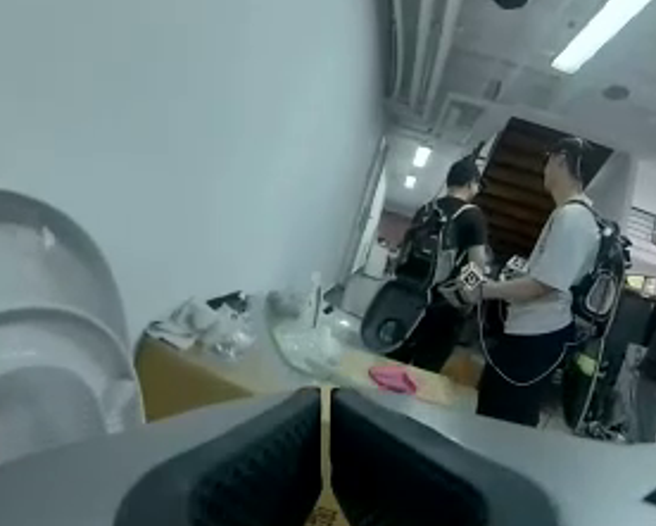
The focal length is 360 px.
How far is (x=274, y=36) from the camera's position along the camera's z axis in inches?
39.56

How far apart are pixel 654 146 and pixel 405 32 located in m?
2.974

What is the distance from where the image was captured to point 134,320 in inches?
32.54

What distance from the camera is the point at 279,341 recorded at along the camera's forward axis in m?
1.204

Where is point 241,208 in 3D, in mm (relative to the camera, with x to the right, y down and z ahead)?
(-303, -187, 1216)

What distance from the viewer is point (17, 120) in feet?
1.209

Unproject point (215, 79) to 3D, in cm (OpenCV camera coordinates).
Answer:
(-28.8, -45.6, 80.5)

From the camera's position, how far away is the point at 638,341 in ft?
9.578

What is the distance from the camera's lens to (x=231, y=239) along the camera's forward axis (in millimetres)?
1233

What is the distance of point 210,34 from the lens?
2.321ft

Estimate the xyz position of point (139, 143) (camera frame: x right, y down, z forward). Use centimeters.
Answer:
(-38.1, -23.0, 64.1)

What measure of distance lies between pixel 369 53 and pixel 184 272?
6.854 feet

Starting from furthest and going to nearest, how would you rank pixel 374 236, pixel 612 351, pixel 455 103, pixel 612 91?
pixel 374 236 > pixel 455 103 > pixel 612 351 > pixel 612 91

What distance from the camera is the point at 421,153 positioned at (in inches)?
175.54

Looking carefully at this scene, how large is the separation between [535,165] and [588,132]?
986 millimetres

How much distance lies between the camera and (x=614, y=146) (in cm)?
326.7

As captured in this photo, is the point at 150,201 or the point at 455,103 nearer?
the point at 150,201

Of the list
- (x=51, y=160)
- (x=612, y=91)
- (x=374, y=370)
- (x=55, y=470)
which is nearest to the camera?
(x=55, y=470)

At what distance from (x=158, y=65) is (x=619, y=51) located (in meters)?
3.122

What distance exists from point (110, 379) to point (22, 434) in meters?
0.113

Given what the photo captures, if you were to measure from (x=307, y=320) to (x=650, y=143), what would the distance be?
4010 mm

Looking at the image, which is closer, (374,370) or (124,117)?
(124,117)

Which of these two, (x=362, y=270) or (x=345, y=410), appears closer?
(x=345, y=410)
